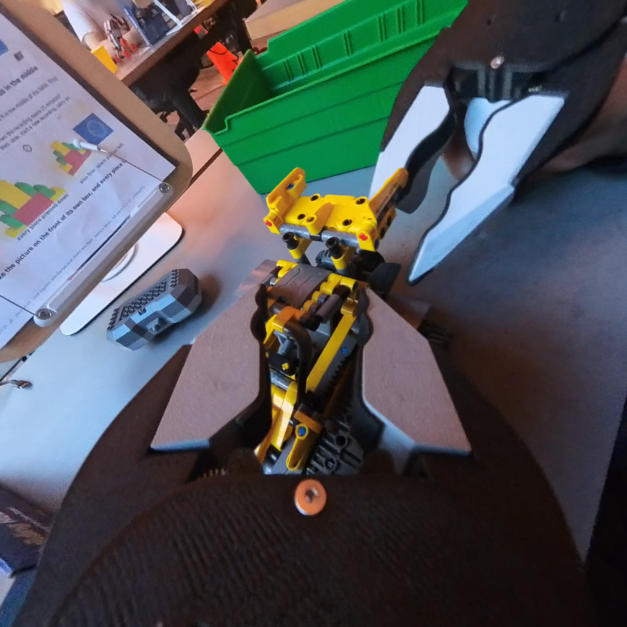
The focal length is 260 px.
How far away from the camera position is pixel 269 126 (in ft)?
0.941

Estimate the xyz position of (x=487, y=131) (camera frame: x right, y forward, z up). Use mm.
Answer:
(88, 133, 92)

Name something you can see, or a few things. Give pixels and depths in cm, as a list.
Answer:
- grey table (508, 305): 18.7 cm
- stand (176, 144): 34.8 cm
- grey studded block (156, 312): 27.0 cm
- green plastic bin (305, 112): 27.0 cm

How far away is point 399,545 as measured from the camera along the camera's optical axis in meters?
0.044

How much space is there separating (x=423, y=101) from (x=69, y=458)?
422 mm

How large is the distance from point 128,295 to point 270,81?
15.43 inches

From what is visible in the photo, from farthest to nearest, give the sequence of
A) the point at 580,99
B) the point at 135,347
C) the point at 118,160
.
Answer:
the point at 118,160
the point at 135,347
the point at 580,99

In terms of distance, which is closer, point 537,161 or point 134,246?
point 537,161

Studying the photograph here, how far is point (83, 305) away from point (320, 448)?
1.424 feet

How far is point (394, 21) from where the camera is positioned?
0.339 meters

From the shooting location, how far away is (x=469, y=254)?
0.217 metres

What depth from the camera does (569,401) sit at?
150 millimetres

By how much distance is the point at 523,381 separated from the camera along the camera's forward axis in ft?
0.533

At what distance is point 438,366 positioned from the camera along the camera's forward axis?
0.274 ft

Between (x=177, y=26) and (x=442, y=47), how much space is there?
201.3 cm

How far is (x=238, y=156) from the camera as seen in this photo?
12.70 inches

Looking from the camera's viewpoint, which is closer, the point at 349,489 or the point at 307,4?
the point at 349,489

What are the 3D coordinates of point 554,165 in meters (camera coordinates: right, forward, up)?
(0.174, 0.189, 0.107)
